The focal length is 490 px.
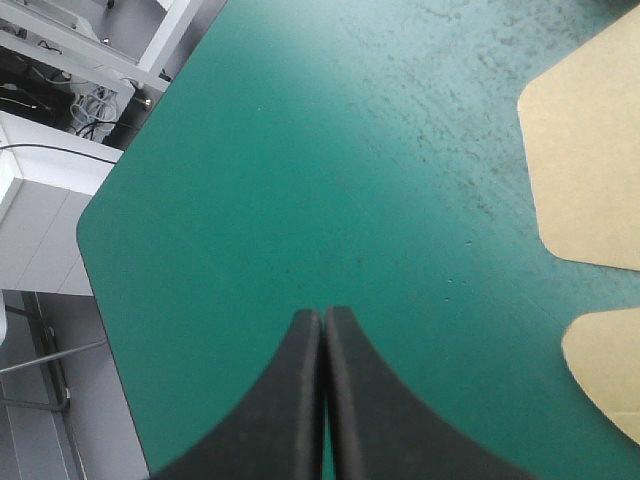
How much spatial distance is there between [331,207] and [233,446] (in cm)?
36.3

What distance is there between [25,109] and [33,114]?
0.128ft

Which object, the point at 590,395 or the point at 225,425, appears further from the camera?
the point at 590,395

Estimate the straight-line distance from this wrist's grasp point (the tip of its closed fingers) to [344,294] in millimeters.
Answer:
285

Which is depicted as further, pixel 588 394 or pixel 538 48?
pixel 538 48

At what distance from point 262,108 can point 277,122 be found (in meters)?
0.030

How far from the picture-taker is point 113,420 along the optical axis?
187.5 cm

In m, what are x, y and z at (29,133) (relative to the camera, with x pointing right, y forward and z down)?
(-0.932, 1.625, -0.267)

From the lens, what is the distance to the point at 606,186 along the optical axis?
0.991 ft

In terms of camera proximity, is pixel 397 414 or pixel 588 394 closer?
pixel 397 414

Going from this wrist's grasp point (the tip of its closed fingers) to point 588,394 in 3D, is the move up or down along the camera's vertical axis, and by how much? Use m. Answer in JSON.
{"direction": "down", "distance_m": 0.072}

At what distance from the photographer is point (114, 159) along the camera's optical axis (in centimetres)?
187.1

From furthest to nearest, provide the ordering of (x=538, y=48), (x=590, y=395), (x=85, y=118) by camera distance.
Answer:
1. (x=85, y=118)
2. (x=538, y=48)
3. (x=590, y=395)

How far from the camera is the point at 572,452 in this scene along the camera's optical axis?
11.30 inches

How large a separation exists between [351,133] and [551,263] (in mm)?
194

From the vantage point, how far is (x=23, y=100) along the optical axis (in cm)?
189.7

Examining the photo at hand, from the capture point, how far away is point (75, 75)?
1923 mm

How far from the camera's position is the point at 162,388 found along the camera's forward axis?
1.693ft

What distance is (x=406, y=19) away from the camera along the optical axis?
1.367ft

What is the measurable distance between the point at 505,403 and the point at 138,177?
48.9 cm

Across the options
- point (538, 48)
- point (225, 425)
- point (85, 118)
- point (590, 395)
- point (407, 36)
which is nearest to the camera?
point (225, 425)

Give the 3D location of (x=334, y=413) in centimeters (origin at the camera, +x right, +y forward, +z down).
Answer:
(0.3, 9.1, 3.6)

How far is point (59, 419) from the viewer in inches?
79.48

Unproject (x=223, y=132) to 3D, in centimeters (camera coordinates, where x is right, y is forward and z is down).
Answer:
(-10.0, 53.7, -9.0)

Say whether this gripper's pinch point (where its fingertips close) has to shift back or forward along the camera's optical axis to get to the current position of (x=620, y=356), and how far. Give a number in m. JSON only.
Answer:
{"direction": "forward", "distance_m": 0.161}

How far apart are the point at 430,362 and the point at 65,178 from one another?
4.755 feet

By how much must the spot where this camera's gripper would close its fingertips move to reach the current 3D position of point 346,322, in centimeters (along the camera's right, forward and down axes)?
(0.5, -1.3, -0.8)
